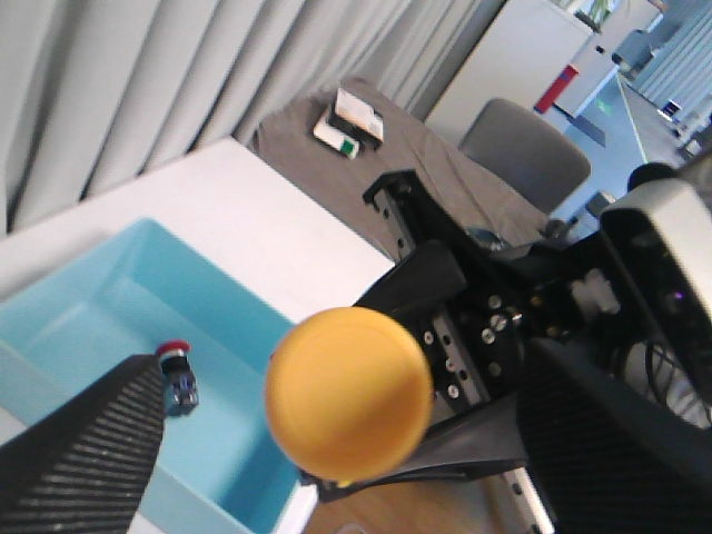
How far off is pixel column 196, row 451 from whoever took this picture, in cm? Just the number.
60.5
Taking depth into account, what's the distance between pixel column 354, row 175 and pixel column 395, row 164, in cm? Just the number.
20.3
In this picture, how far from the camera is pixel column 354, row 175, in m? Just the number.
1.270
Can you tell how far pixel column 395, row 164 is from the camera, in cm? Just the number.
143.5
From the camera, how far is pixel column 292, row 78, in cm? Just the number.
121.8
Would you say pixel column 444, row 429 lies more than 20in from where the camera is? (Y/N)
N
